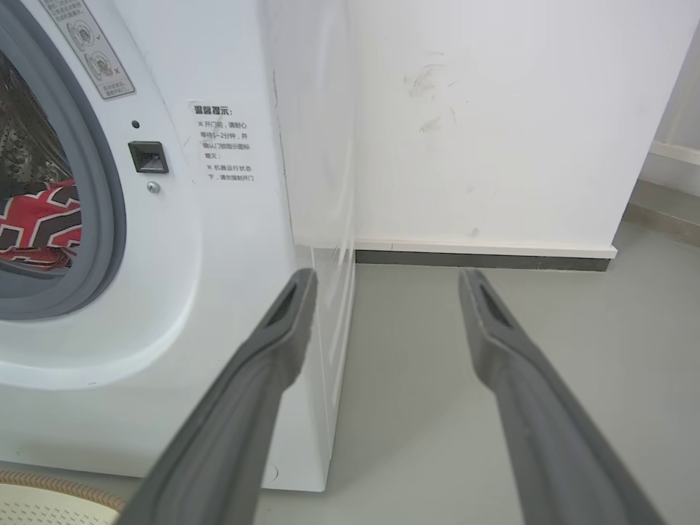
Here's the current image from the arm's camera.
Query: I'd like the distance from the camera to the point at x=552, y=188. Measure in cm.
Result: 80.4 cm
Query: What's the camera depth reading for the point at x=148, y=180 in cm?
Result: 27.3 cm
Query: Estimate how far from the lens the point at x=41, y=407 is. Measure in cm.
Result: 42.9 cm
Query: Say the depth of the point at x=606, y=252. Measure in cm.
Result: 85.9 cm
